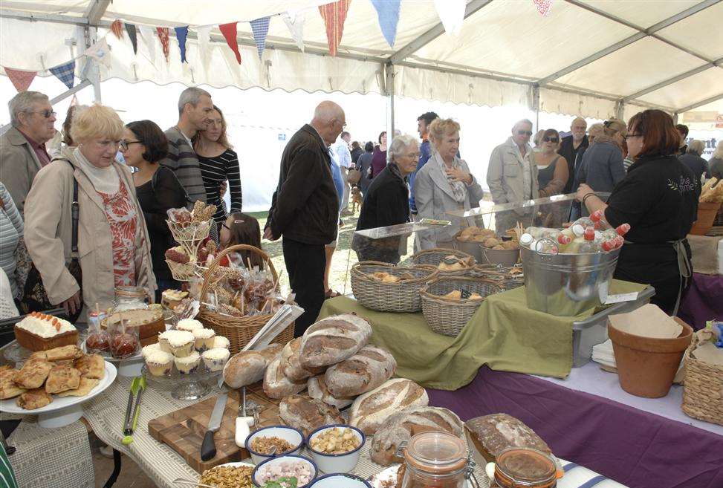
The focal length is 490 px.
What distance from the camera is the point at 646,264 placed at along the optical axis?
284cm

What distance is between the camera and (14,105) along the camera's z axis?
3248 mm

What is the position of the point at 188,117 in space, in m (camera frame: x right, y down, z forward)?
(-1.23, -0.90, 3.45)

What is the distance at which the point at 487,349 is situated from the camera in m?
2.04

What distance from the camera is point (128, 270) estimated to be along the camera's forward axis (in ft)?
8.27

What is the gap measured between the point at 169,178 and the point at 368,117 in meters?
13.2

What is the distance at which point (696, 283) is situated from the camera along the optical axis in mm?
3756

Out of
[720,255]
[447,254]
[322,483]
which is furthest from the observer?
[720,255]

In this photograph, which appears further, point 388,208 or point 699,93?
point 699,93

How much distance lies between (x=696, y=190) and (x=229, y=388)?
2.79 meters

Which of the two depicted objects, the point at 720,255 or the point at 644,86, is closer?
the point at 720,255

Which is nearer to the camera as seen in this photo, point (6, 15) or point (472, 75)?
point (6, 15)

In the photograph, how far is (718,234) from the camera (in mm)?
4105

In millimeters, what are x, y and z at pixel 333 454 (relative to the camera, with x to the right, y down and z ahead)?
(-68, 508, 1173)

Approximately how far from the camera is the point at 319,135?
3541 millimetres

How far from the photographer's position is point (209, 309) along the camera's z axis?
1.97m

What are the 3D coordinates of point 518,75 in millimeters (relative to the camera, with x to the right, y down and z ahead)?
(2957, -3181, 9148)

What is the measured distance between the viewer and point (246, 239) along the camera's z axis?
3.34m

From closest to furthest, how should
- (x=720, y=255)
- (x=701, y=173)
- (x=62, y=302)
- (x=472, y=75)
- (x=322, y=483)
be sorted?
1. (x=322, y=483)
2. (x=62, y=302)
3. (x=720, y=255)
4. (x=701, y=173)
5. (x=472, y=75)

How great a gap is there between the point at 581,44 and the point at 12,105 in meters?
8.29

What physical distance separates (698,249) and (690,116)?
12.9 meters

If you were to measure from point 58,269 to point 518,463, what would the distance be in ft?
7.07

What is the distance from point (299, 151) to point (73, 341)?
2.02 meters
